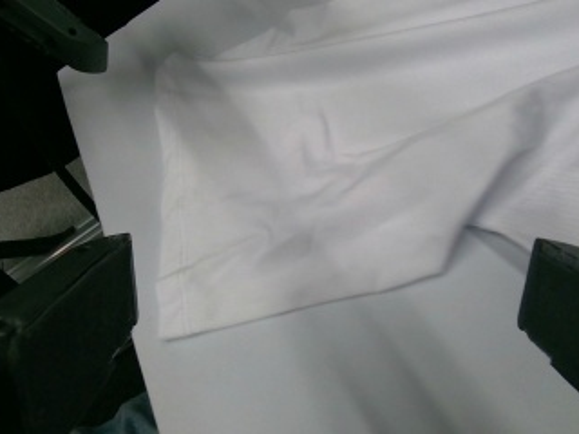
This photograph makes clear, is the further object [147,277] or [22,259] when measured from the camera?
[22,259]

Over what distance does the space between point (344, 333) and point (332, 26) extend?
18.4cm

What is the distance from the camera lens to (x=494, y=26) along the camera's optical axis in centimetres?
19.8

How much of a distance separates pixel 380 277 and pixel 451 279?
0.087 feet

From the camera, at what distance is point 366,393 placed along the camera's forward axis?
0.14 meters

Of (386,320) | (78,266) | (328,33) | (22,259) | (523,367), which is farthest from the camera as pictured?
(22,259)

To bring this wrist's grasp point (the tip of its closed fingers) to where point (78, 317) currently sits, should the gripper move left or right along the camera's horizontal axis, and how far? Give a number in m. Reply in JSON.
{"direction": "left", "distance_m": 0.043}

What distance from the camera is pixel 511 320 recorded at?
0.14 meters

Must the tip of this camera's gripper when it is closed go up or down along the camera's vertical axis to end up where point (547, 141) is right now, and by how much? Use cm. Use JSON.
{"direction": "up", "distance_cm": 3.7}

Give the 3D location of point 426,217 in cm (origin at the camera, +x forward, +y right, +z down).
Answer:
(16.5, 5.7, 0.0)

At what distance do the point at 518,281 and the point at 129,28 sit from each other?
1.085 feet

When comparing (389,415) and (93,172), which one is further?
(93,172)

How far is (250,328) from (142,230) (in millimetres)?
89

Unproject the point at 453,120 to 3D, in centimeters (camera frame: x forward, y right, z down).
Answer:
(18.0, 7.5, -4.4)

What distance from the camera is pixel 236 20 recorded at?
27.6 cm

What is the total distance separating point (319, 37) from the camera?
9.42 inches

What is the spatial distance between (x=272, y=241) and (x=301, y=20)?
0.15 meters

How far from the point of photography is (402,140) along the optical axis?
18.6 centimetres

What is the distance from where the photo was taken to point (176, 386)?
0.17 meters

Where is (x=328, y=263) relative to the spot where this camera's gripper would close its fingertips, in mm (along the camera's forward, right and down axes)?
(58, 9, 14)

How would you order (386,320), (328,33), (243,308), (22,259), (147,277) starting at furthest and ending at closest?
(22,259) → (328,33) → (147,277) → (243,308) → (386,320)

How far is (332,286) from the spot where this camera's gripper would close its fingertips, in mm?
58

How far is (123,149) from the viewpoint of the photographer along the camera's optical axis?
0.25 m

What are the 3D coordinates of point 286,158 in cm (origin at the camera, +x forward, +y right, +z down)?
(20.5, -0.1, -3.1)

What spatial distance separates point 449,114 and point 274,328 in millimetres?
126

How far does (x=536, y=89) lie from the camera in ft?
0.56

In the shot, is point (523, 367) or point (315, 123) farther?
point (315, 123)
